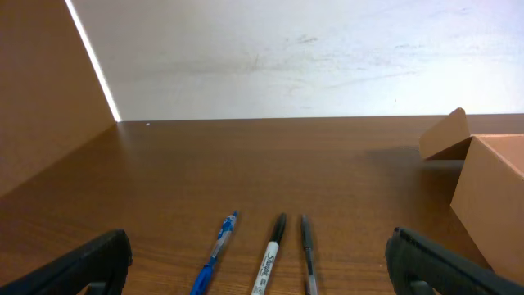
Prompt: If I'm looking into the lens and want the blue pen located at <206, 274> moved next to the dark pen located at <306, 245>, do I move it to my right or left?
Response: left

Prompt: Which sideways direction, left or right, would bring the gripper nearer to the dark pen located at <306, 245> as the camera sees it?
Response: right

Prompt: Suppose a hand presses on the camera-view right side of the blue pen located at <206, 274> and shoves it sideways; will the blue pen located at <206, 274> go away from the gripper or toward the gripper?
Response: away from the gripper

